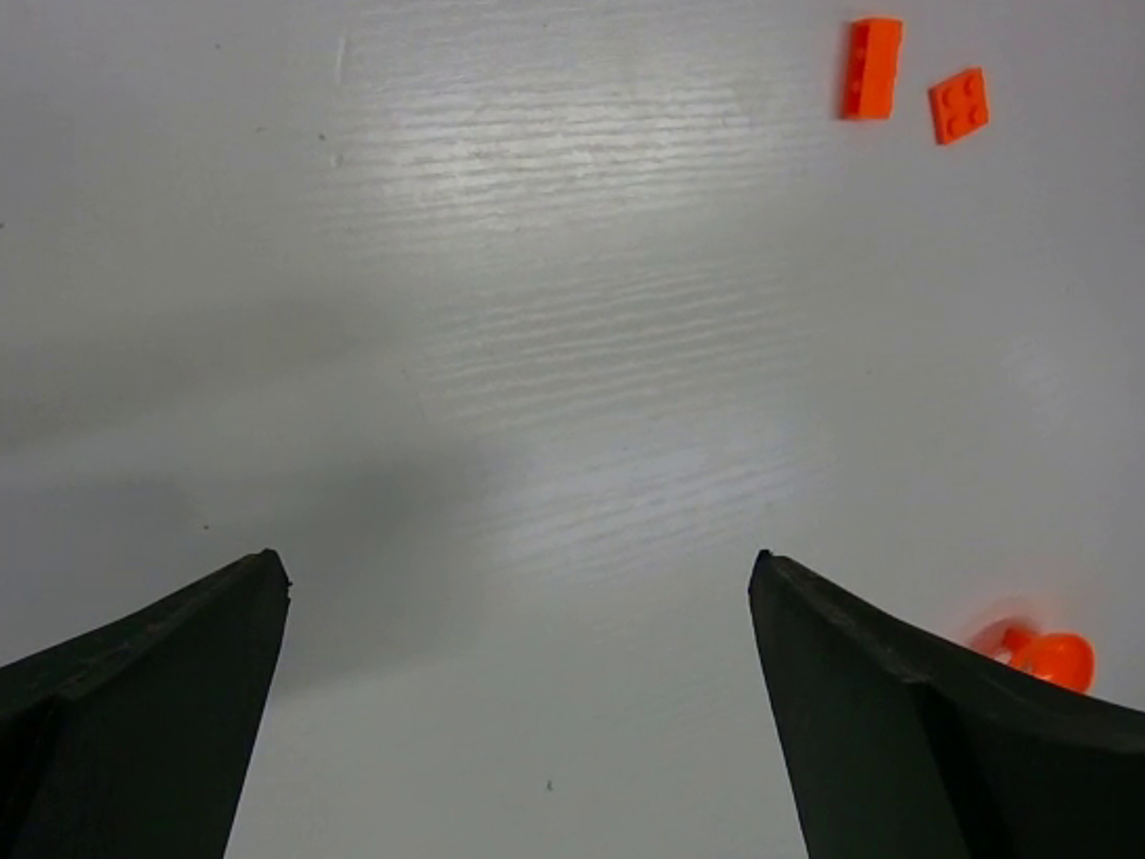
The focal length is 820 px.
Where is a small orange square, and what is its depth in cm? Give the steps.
Pixel: (957, 99)
Endpoints: (955, 76), (964, 134)
Size in the image = sqrt((964 - 955)^2 + (134 - 76)^2) = 59 px
True size: about 1.6 cm
Distance from the camera = focal length * true size / size in the image = 820 * 1.6 / 59 = 22.2 cm
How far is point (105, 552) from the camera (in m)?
0.19
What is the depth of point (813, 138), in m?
0.22
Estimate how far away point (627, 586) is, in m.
0.24
